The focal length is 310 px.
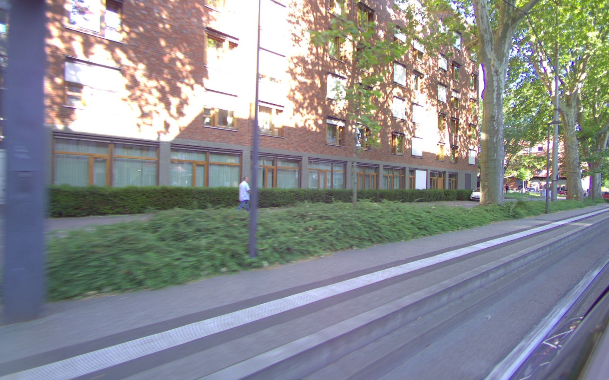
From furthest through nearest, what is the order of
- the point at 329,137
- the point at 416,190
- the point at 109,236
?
the point at 416,190
the point at 329,137
the point at 109,236

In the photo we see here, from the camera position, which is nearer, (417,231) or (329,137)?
(417,231)

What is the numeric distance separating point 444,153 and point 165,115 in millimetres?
29267

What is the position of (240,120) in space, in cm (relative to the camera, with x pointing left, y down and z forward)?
(336, -356, 1768)

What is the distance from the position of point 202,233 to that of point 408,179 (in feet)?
87.4

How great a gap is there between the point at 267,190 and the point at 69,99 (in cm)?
941

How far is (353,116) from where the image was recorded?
22.2 ft

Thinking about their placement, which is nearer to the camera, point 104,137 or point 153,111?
point 104,137

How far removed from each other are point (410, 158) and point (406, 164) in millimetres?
869

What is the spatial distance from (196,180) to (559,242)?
578 inches

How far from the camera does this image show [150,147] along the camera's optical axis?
596 inches

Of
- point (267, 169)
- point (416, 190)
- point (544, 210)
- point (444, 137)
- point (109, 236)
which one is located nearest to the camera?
point (109, 236)

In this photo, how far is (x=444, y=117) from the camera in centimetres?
3361

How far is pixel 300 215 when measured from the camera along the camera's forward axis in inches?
268

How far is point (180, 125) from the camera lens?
15498mm

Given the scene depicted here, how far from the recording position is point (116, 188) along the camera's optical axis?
12.7 meters

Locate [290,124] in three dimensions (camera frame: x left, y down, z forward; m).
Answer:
(0.62, -3.80, 20.00)

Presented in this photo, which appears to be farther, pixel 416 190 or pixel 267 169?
pixel 416 190

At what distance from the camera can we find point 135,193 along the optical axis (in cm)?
1245

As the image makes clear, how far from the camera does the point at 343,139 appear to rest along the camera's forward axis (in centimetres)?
2356

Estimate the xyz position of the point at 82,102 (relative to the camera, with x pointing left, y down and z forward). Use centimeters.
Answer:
(910, -339, 1314)

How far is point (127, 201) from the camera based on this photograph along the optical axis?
12.3 m

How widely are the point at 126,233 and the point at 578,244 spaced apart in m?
9.83
